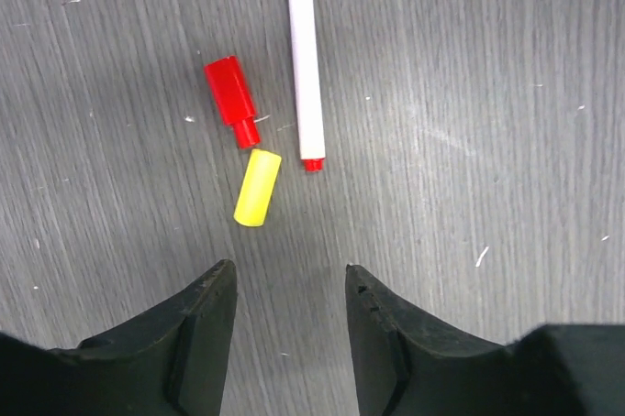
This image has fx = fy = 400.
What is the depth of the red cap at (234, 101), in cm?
14.6
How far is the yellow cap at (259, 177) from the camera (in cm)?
16.6
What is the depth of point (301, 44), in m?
0.15
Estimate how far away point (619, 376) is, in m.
0.03
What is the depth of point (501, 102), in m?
0.16
